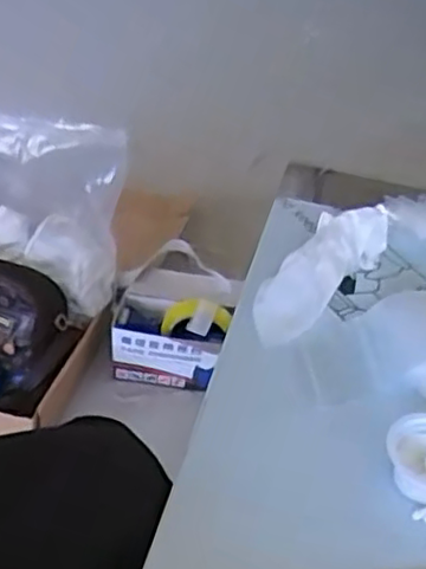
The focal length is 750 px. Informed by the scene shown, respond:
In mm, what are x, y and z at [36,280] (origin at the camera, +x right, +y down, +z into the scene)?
(-236, -4, 1034)

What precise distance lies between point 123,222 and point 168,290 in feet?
0.980

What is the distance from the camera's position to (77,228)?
1033 mm

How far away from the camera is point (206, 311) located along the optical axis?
1020 millimetres

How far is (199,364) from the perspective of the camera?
3.461ft

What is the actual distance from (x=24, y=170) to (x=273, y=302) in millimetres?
566

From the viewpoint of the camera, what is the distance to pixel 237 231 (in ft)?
5.043

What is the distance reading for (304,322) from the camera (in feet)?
1.727

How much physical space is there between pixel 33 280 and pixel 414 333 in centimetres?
64.6

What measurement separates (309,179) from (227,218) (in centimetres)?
88.1

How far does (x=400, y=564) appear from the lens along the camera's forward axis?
39.3cm

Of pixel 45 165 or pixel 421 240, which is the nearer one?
pixel 421 240

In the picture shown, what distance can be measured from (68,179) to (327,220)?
495 mm

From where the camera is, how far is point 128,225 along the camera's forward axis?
4.579 feet

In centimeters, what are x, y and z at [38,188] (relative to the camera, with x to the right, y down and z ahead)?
(-22.4, -12.2, 100.7)

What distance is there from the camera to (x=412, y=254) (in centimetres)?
59.8

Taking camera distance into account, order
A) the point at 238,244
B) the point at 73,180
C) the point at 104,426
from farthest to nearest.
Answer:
the point at 238,244 > the point at 73,180 > the point at 104,426

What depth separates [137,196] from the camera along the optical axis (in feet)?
4.666

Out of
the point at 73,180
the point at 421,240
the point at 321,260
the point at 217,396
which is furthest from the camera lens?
the point at 73,180

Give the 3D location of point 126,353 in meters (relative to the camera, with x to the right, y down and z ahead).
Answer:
(-0.120, 0.096, 1.054)

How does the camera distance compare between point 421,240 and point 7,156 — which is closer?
point 421,240

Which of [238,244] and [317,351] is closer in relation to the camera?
[317,351]

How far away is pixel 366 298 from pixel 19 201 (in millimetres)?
621
